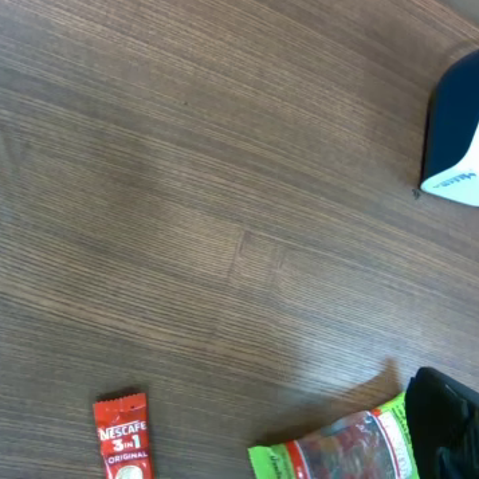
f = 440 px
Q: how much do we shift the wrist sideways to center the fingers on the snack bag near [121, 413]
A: 0.047 m to the left
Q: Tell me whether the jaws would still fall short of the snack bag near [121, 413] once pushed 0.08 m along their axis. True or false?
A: True
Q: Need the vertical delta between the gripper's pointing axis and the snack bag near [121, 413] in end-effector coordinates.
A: 0.156 m down
